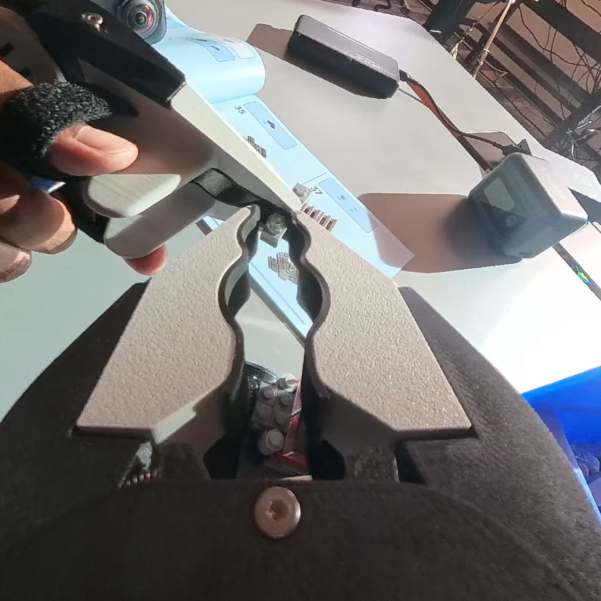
Please identify which of pixel <282, 106> and pixel <73, 472> is nearest the camera.
pixel <73, 472>
checking depth order, pixel <390, 20> or pixel <201, 316> nearer the camera?
pixel <201, 316>
Distance of pixel <73, 472> relative to pixel <100, 121>? I need it in meters. Number only.
0.126
Tell me the distance from the viewpoint to pixel <209, 65>. I need it in meters. Number only.
0.258
Pixel <282, 106> from pixel <390, 20>, distance? I need it in meters. Number only.
0.375
what is distance between pixel <209, 65> and pixel <583, 358>
I need it in meters. Number only.
0.364
Pick the farther one: pixel <100, 121> or pixel <583, 358>.
pixel <583, 358>
